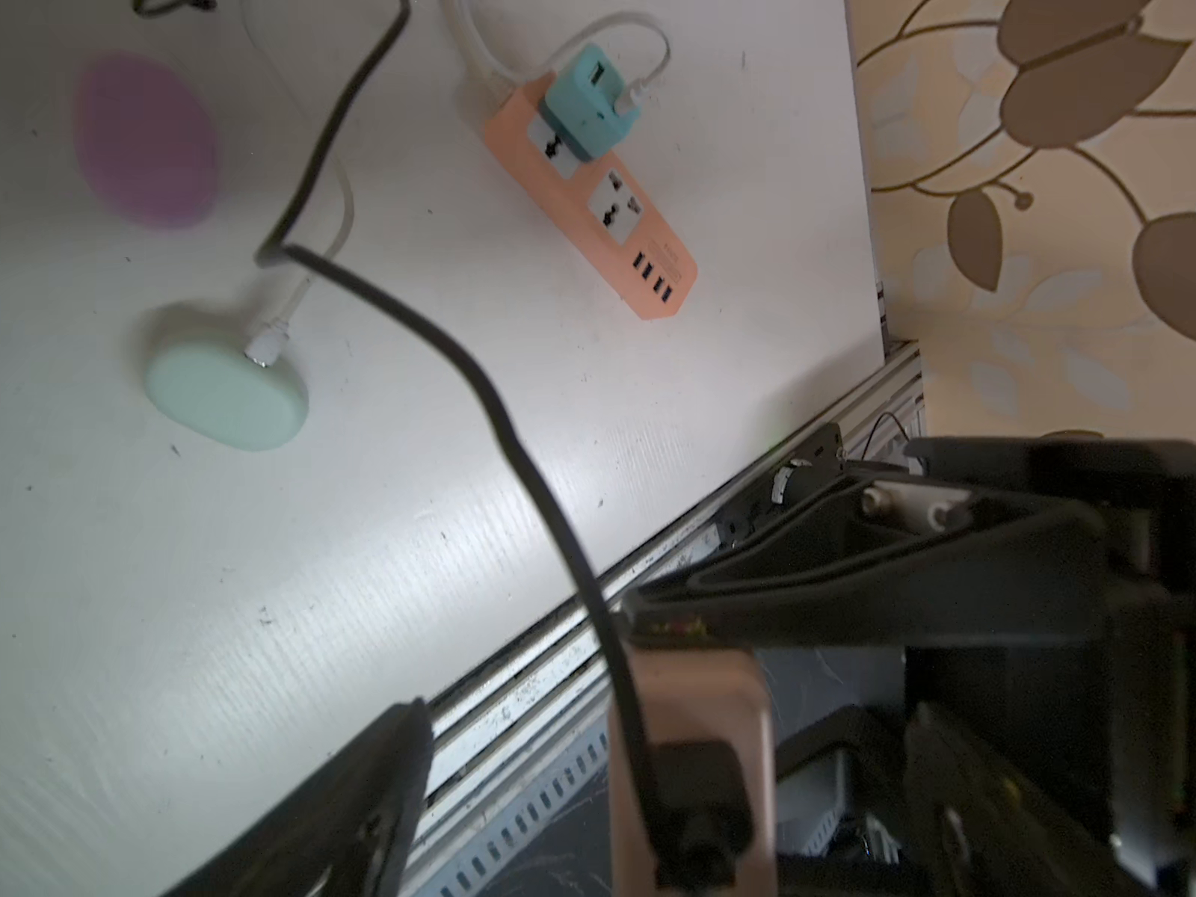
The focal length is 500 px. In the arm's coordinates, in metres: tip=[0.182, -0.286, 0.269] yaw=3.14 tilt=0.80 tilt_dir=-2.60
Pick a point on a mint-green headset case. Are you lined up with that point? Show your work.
Mint-green headset case: pixel (224, 396)
Where the gripper would land if it went straight down: (668, 730)
Gap right in the picture ~ -0.059 m
Gap up in the picture ~ 0.061 m
Picture right, in the arm's axes = (cos(yaw), sin(yaw)) = (cos(3.14), sin(3.14)) = (-1.000, 0.002)
Picture up, in the arm's axes = (-sin(yaw), cos(yaw)) = (-0.002, -1.000)
Move = gap right * picture right + gap up * picture up = -0.059 * (-1.000, 0.002) + 0.061 * (-0.002, -1.000) = (0.059, -0.061) m
New position = tip + move = (0.182, -0.286) + (0.059, -0.061) = (0.241, -0.347) m
Length of the move = sqrt(0.059**2 + (-0.061)**2) = 0.085 m
Lined up (within 0.02 m)? 0.085 >= 0.02, so no
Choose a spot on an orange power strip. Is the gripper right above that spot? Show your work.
Orange power strip: pixel (612, 233)
Where the gripper would land if it went straight down: (668, 730)
Gap right in the picture ~ 0.139 m (measured parallel to the ground, though from here the point appears left of the landing spot)
Gap up in the picture ~ 0.160 m
Picture right, in the arm's axes = (cos(yaw), sin(yaw)) = (cos(3.14), sin(3.14)) = (-1.000, 0.002)
Picture up, in the arm's axes = (-sin(yaw), cos(yaw)) = (-0.002, -1.000)
Move = gap right * picture right + gap up * picture up = 0.139 * (-1.000, 0.002) + 0.160 * (-0.002, -1.000) = (-0.139, -0.160) m
New position = tip + move = (0.182, -0.286) + (-0.139, -0.160) = (0.043, -0.446) m
Length of the move = sqrt((-0.139)**2 + (-0.160)**2) = 0.212 m
Lined up (within 0.02 m)? 0.212 >= 0.02, so no
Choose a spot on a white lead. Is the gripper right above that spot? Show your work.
White lead: pixel (295, 294)
Where the gripper would land if it went straight down: (668, 730)
Gap right in the picture ~ -0.029 m
Gap up in the picture ~ 0.109 m
Picture right, in the arm's axes = (cos(yaw), sin(yaw)) = (cos(3.14), sin(3.14)) = (-1.000, 0.002)
Picture up, in the arm's axes = (-sin(yaw), cos(yaw)) = (-0.002, -1.000)
Move = gap right * picture right + gap up * picture up = -0.029 * (-1.000, 0.002) + 0.109 * (-0.002, -1.000) = (0.029, -0.109) m
New position = tip + move = (0.182, -0.286) + (0.029, -0.109) = (0.211, -0.395) m
Length of the move = sqrt(0.029**2 + (-0.109)**2) = 0.113 m
Lined up (within 0.02 m)? 0.113 >= 0.02, so no
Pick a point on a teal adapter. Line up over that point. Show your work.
Teal adapter: pixel (585, 105)
Where the gripper would land if it went straight down: (668, 730)
Gap right in the picture ~ 0.095 m (measured parallel to the ground, though from here the point appears left of the landing spot)
Gap up in the picture ~ 0.205 m
Picture right, in the arm's axes = (cos(yaw), sin(yaw)) = (cos(3.14), sin(3.14)) = (-1.000, 0.002)
Picture up, in the arm's axes = (-sin(yaw), cos(yaw)) = (-0.002, -1.000)
Move = gap right * picture right + gap up * picture up = 0.095 * (-1.000, 0.002) + 0.205 * (-0.002, -1.000) = (-0.095, -0.205) m
New position = tip + move = (0.182, -0.286) + (-0.095, -0.205) = (0.087, -0.491) m
Length of the move = sqrt((-0.095)**2 + (-0.205)**2) = 0.226 m
Lined up before the move (within 0.02 m)? 0.226 >= 0.02, so no
